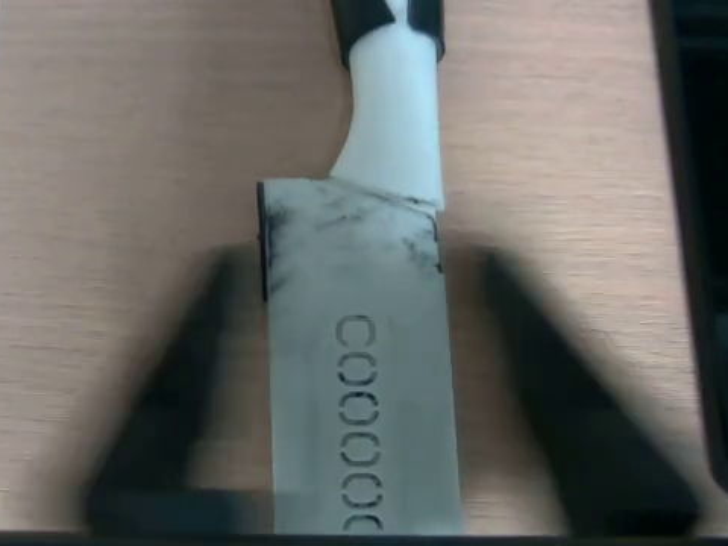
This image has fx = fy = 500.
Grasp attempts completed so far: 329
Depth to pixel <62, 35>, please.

About 16.4 centimeters

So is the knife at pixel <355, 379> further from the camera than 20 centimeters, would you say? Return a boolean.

False

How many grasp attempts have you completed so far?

I have completed 329 grasp attempts so far.

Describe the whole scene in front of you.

A knife with a broad grey blade and a white and black handle is in view above a light wood-grain surface, with a column of rounded outline marks along the blade. Blurry dark shapes, probably your gripper's fingers, are on either side of the blade. A dark-edged object runs along the right side of the view.

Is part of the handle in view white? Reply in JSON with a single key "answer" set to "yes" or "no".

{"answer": "yes"}

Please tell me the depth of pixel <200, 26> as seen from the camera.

About 16.9 centimeters

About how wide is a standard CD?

A standard CD is about 12 centimetres in diameter.

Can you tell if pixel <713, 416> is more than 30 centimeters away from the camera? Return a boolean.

False

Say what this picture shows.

It shows a knife with a white and black handle over a light wood-grain surface, between two blurry dark gripper fingers.

